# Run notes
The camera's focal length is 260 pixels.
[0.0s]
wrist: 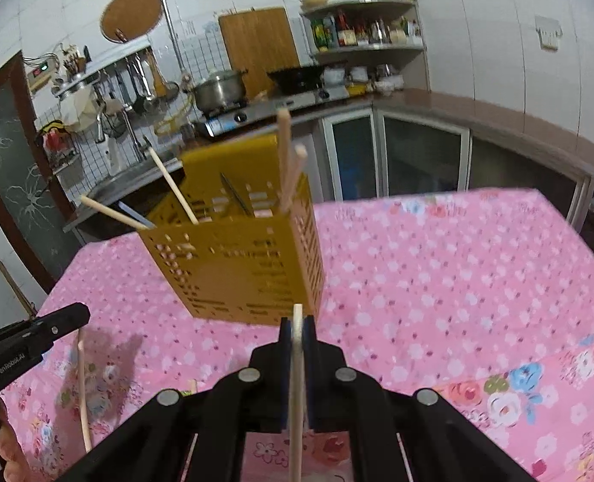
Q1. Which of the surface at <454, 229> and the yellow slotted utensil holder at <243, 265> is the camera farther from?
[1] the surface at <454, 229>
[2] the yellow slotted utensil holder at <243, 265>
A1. [1] the surface at <454, 229>

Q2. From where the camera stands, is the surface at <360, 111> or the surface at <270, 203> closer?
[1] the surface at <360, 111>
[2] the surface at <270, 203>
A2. [2] the surface at <270, 203>

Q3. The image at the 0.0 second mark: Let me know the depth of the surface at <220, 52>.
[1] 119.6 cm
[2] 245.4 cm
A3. [1] 119.6 cm

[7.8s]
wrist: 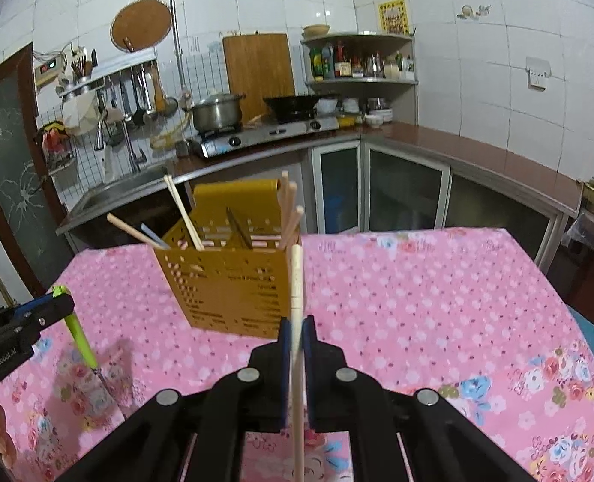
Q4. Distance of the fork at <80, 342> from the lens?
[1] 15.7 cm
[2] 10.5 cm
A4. [1] 15.7 cm

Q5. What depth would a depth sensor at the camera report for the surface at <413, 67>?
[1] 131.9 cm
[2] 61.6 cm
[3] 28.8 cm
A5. [1] 131.9 cm

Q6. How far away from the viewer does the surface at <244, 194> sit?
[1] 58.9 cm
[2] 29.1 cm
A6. [2] 29.1 cm

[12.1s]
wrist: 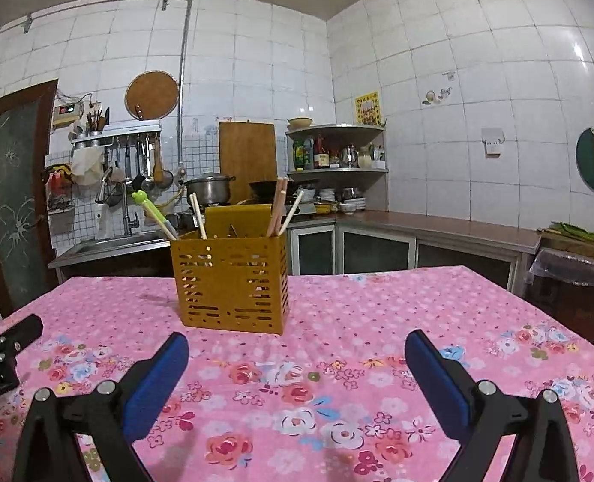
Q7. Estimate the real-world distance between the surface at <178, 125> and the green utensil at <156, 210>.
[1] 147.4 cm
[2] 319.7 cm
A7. [1] 147.4 cm

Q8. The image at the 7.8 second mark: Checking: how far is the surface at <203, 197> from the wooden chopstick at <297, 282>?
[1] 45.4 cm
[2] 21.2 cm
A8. [2] 21.2 cm

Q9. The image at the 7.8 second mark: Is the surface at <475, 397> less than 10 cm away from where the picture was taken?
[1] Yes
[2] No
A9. [2] No

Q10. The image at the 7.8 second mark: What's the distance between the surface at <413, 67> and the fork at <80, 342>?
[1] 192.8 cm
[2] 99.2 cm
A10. [1] 192.8 cm

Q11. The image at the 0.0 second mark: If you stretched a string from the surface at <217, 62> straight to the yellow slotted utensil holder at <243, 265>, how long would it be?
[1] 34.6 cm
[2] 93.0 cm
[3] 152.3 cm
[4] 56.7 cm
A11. [3] 152.3 cm

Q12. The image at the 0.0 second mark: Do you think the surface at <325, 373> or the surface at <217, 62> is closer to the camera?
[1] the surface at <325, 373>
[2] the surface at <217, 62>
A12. [1] the surface at <325, 373>

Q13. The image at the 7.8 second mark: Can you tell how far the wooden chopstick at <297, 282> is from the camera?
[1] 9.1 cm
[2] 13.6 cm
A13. [2] 13.6 cm

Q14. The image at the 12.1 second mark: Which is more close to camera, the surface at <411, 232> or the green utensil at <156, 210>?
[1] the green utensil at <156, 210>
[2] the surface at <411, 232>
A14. [1] the green utensil at <156, 210>

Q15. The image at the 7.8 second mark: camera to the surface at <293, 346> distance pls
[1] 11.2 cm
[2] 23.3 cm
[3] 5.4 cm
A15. [1] 11.2 cm

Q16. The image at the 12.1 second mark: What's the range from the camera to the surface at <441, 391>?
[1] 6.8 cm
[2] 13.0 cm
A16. [1] 6.8 cm

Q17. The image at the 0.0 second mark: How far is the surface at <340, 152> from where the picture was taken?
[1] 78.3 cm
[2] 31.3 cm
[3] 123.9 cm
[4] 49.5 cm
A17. [3] 123.9 cm

